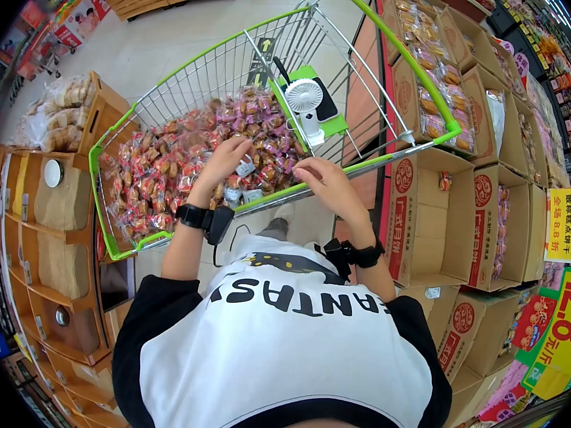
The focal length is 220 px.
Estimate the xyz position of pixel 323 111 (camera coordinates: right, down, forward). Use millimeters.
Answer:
(108, -301, 584)

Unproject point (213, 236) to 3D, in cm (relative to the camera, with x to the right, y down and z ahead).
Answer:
(-12.6, 3.9, 36.8)

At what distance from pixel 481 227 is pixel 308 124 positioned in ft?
2.007

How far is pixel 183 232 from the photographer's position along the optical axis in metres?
0.336

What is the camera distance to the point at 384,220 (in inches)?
25.74

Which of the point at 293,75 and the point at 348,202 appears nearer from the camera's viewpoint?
the point at 348,202

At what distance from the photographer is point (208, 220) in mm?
361

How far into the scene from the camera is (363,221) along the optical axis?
0.325 meters

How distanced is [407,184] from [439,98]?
269mm

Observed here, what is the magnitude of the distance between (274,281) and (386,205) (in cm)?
54.7

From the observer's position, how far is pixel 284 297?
0.216 m

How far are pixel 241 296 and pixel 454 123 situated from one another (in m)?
0.539

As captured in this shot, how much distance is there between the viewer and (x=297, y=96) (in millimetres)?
450

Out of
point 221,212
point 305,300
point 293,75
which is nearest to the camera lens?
point 305,300

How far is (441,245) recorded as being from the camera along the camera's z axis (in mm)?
641

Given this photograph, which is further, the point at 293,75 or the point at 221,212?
the point at 293,75

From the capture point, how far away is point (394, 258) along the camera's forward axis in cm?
58.4

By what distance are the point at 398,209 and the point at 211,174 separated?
52.4 centimetres

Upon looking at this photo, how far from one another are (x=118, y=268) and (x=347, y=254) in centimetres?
150.5

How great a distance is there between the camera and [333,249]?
0.361m

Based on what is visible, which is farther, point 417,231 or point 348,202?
point 417,231

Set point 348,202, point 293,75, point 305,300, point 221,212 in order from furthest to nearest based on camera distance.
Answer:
point 293,75
point 221,212
point 348,202
point 305,300

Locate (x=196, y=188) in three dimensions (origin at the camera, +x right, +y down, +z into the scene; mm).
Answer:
(-149, -41, 344)
